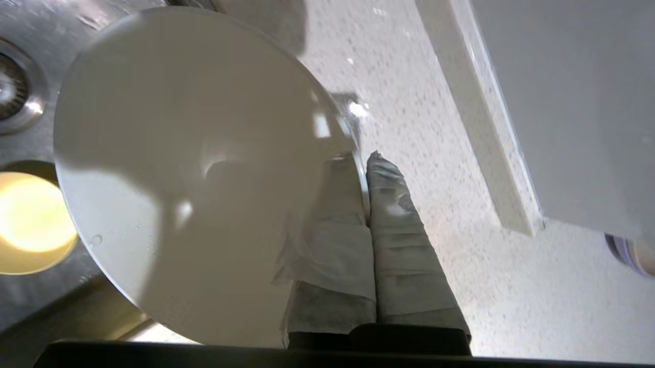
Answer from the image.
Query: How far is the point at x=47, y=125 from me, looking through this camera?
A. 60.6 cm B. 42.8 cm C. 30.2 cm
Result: B. 42.8 cm
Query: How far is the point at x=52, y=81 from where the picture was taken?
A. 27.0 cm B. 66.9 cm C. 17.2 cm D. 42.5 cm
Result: D. 42.5 cm
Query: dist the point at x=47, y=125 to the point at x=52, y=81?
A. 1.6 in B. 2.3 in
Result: B. 2.3 in
